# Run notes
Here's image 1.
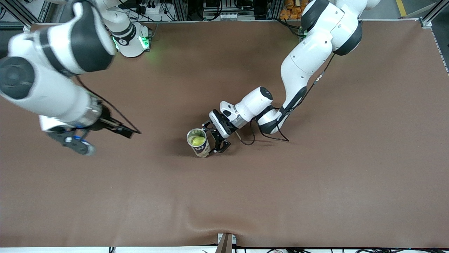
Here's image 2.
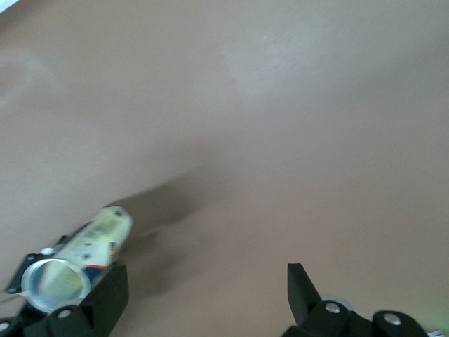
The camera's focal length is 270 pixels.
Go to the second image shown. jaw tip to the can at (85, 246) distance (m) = 0.282
